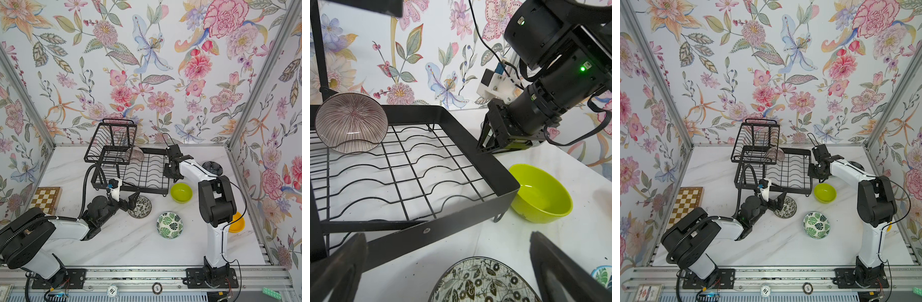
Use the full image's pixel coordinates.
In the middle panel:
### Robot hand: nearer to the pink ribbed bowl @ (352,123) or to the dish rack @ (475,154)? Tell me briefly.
closer: the dish rack

